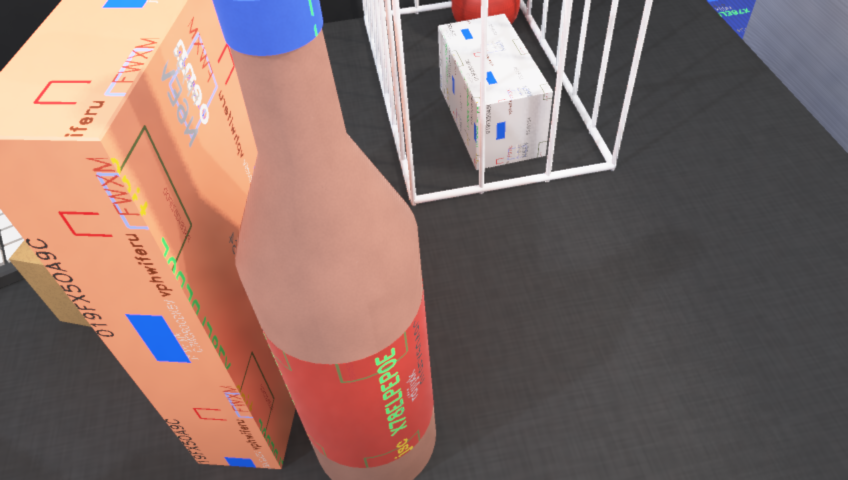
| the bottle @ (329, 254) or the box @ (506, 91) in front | The bottle |
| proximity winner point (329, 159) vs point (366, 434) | Point (329, 159) |
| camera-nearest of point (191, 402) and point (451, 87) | Point (191, 402) |
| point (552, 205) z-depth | 21.0 inches |
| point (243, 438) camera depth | 14.6 inches |
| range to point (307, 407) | 12.5 inches |
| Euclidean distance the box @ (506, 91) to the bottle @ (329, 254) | 12.8 inches |
